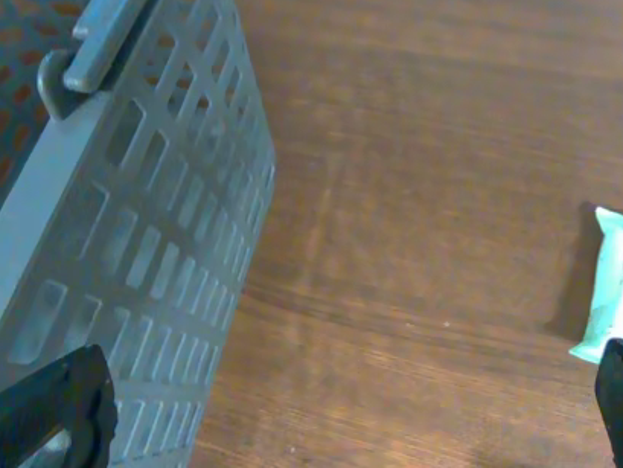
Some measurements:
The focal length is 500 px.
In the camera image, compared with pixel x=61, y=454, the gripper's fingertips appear higher.
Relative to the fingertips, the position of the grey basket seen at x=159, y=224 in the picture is higher.
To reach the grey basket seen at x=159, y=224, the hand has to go left.
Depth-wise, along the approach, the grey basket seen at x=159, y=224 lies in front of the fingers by 5 inches.
